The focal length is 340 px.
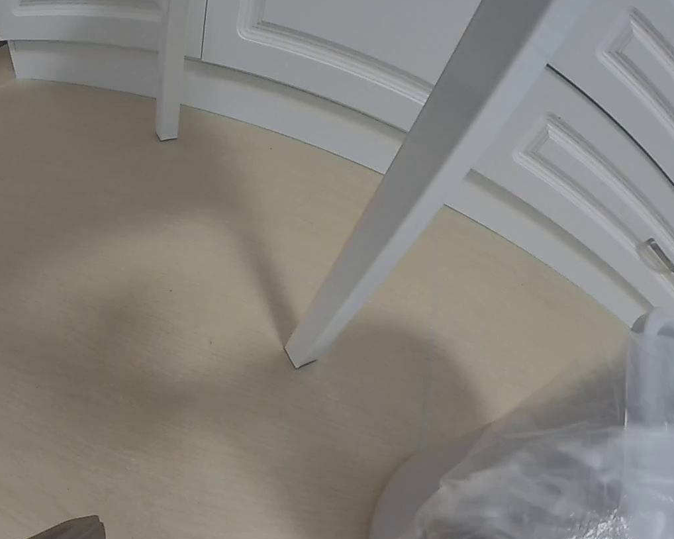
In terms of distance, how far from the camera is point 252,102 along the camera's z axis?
0.50 meters

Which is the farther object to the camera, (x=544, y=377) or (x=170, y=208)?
(x=544, y=377)

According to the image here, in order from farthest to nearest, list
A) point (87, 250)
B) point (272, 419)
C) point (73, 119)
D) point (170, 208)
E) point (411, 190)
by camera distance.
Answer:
point (73, 119) > point (170, 208) > point (87, 250) > point (272, 419) > point (411, 190)

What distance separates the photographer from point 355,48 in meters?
0.43

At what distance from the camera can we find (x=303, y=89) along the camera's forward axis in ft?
1.56

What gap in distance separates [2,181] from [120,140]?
0.552 feet

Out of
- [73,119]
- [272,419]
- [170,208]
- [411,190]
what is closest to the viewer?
[411,190]

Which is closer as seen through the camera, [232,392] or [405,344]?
[232,392]

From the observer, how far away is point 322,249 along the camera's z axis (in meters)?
0.42

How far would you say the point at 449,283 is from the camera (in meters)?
0.47

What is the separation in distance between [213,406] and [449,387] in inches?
10.13

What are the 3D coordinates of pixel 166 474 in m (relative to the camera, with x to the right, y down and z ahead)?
(-0.128, 0.155, 0.209)

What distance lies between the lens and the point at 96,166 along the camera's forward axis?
377 millimetres

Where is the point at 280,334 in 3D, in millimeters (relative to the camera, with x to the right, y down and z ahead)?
(-54, 62, 325)

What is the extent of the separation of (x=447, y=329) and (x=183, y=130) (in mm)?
456

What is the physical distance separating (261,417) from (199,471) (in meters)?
0.07

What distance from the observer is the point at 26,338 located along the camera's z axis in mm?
224

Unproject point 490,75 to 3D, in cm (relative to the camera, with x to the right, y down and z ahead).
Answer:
(5.9, -7.4, 12.3)

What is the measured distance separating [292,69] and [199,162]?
17.9cm

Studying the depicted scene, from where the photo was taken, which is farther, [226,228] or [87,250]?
[226,228]

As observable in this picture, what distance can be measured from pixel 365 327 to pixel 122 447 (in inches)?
10.49

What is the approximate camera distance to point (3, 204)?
0.29 m

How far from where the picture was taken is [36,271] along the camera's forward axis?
0.868 feet
